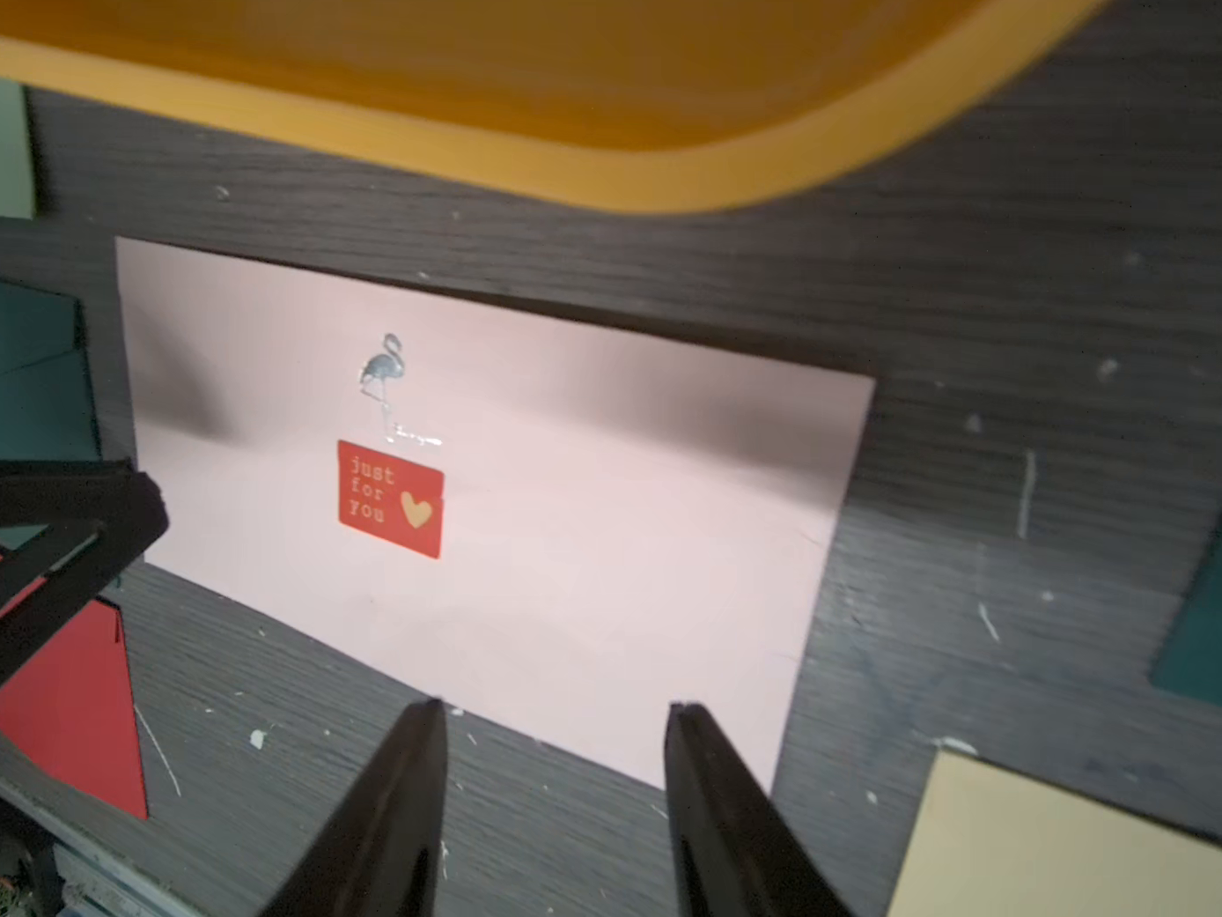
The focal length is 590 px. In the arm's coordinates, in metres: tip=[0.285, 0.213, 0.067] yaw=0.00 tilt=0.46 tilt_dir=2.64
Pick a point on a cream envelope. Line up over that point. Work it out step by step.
Cream envelope: pixel (639, 464)
Going straight down, the gripper lands at: (667, 560)
Error right in the picture: about -0.007 m
Error up in the picture: about 0.022 m
Picture right, in the arm's axes = (cos(yaw), sin(yaw)) = (cos(0.00), sin(0.00)) = (1.000, 0.000)
Picture up, in the arm's axes = (-sin(yaw), cos(yaw)) = (0.000, 1.000)
Move = error right * picture right + error up * picture up = -0.007 * (1.000, 0.000) + 0.022 * (0.000, 1.000) = (-0.007, 0.022) m
New position = tip + move = (0.285, 0.213) + (-0.007, 0.022) = (0.278, 0.235) m
Distance to move = sqrt((-0.007)^2 + 0.022^2) = 0.023 m
Lined up to begin with (within 0.02 m)? 0.023 >= 0.02, so no
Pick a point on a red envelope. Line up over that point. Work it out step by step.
Red envelope: pixel (59, 710)
Going straight down, the gripper lands at: (667, 560)
Error right in the picture: about -0.295 m
Error up in the picture: about -0.140 m
Picture right, in the arm's axes = (cos(yaw), sin(yaw)) = (cos(0.00), sin(0.00)) = (1.000, 0.000)
Picture up, in the arm's axes = (-sin(yaw), cos(yaw)) = (0.000, 1.000)
Move = error right * picture right + error up * picture up = -0.295 * (1.000, 0.000) + (-0.140) * (0.000, 1.000) = (-0.295, -0.140) m
New position = tip + move = (0.285, 0.213) + (-0.295, -0.140) = (-0.010, 0.073) m
Distance to move = sqrt((-0.295)^2 + (-0.140)^2) = 0.327 m
Lined up to begin with (within 0.02 m)? 0.327 >= 0.02, so no
